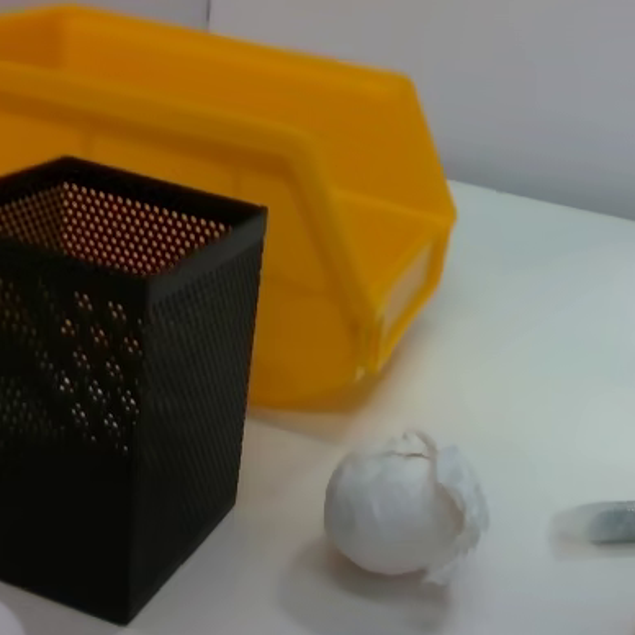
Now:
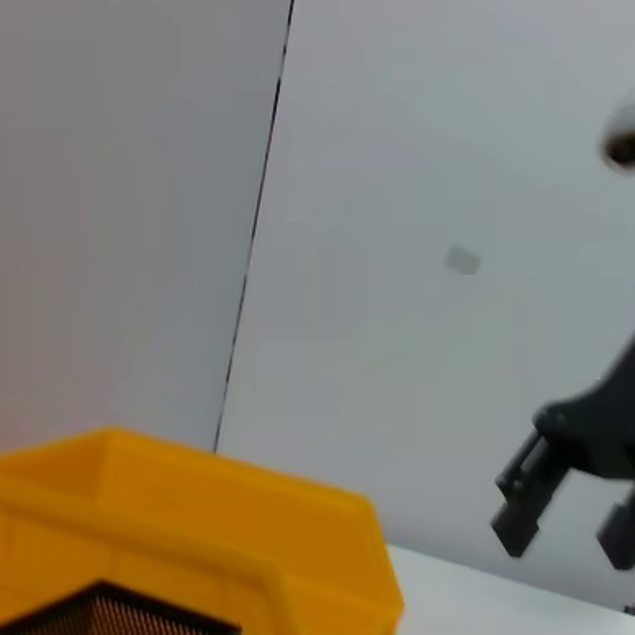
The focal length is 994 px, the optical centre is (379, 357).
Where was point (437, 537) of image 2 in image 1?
[471, 162]
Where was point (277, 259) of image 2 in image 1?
out of view
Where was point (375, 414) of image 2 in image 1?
[395, 15]
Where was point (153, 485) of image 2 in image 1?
[131, 76]
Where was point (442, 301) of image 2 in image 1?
out of view
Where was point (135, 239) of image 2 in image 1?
out of view
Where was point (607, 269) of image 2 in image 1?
out of view
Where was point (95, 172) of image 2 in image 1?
out of view
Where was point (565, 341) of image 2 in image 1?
out of view
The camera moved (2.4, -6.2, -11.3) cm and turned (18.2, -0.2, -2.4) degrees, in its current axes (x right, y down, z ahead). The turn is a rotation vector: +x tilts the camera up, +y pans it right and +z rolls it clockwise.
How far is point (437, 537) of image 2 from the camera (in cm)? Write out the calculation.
In image 1: (471, 162)
Lens distortion: small
Without the rotation = (471, 162) rotated by (-18.2, 0.2, 2.4) degrees = (475, 485)
Disparity in y = 485 - 537 = -52 px
Pixels from centre = 485 - 357 = 128 px
Depth = (focal length × move down - pixels from centre × move ahead) / disparity = (994 × (-6.2) - 128 × (-11.3)) / (-52) = (-6162.8 - (-1446.4)) / (-52) = -4716.4 / (-52) = 90.7 cm
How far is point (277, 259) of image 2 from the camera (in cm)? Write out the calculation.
In image 1: out of view, so can't triangulate
Depth ≈ 93.0 cm
